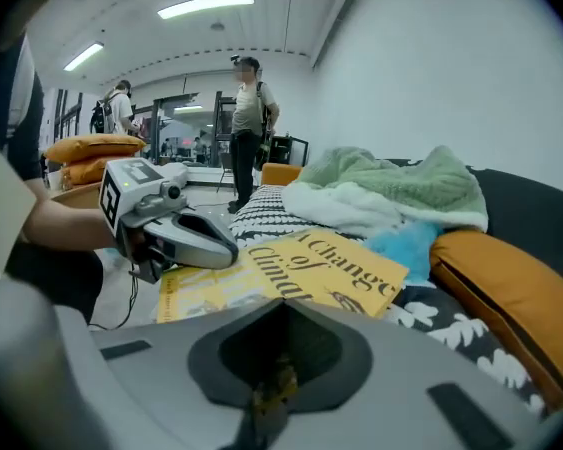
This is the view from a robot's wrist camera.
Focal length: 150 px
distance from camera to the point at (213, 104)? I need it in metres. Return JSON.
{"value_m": 2.70}
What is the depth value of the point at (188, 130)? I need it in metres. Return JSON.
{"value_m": 2.95}
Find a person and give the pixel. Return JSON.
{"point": [242, 122]}
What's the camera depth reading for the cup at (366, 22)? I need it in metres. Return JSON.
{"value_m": null}
